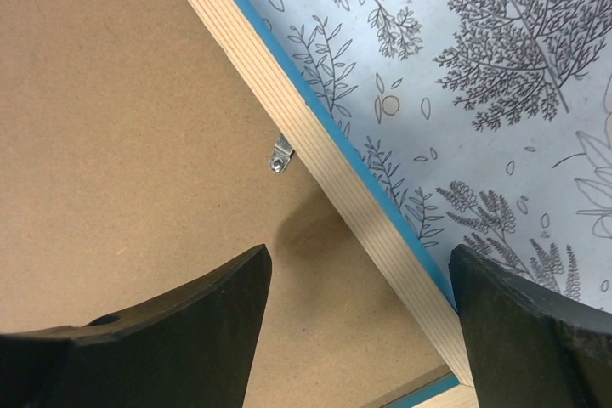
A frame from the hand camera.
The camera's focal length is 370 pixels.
> 2.7 inches forward along the gripper axis — would that still leave it short of the metal clip? (Y/N)
N
> My fingers vs the metal clip: how far apart, left to right, in inches?
left 1.3 inches
